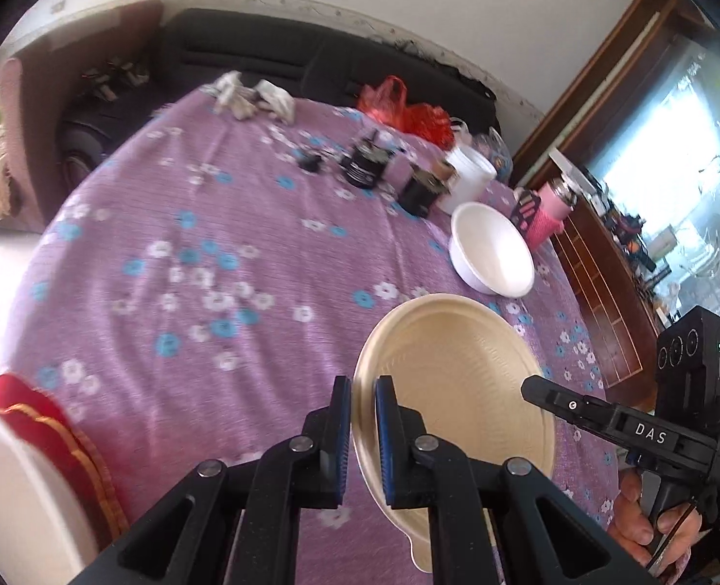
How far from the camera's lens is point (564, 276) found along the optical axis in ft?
1.842

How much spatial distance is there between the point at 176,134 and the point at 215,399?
1.317ft

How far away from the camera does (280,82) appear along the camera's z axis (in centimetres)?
109.4

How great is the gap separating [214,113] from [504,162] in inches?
47.46

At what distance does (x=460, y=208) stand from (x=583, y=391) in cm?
37.6

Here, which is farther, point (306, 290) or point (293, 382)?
point (306, 290)

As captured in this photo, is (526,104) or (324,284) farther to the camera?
(526,104)

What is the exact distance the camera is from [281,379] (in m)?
0.238

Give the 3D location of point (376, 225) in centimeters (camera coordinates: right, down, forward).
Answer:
(2.2, -9.1, 39.8)

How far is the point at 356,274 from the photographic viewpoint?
337mm

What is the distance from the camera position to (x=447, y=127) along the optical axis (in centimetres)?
107.7

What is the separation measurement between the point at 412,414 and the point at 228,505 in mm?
68

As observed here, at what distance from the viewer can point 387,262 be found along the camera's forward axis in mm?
360

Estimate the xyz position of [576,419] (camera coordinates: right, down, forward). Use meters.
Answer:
(0.144, 0.082, 0.145)

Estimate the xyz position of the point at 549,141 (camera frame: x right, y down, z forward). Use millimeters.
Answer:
(1106, -903, 1331)

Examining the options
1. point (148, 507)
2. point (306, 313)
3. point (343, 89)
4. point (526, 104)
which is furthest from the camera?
point (526, 104)

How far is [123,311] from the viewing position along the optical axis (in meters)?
0.206

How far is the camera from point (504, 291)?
1.178 ft

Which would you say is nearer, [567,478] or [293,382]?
[293,382]

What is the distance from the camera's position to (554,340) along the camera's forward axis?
16.79 inches

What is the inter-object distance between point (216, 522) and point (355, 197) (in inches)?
16.44

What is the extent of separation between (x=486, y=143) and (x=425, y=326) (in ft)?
4.198

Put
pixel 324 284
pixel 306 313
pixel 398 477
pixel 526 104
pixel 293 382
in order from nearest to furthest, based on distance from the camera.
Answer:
pixel 398 477 → pixel 293 382 → pixel 306 313 → pixel 324 284 → pixel 526 104
